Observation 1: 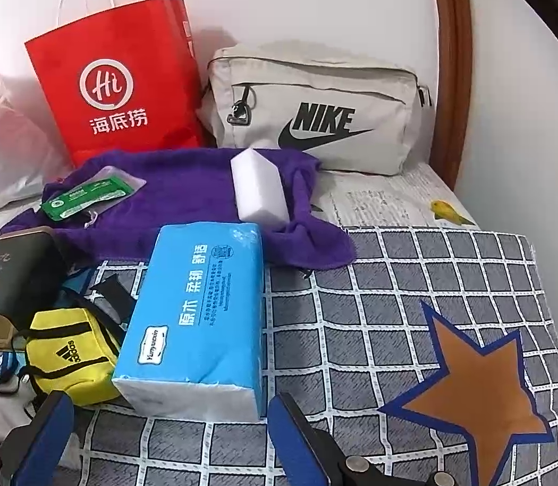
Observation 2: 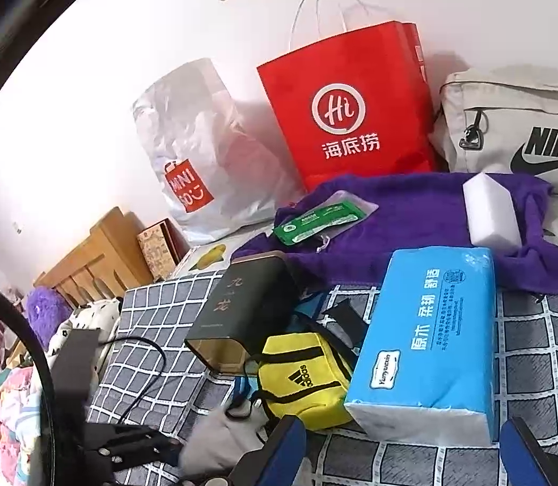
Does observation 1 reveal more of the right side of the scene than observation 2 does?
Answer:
yes
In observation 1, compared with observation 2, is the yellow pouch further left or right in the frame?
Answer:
left
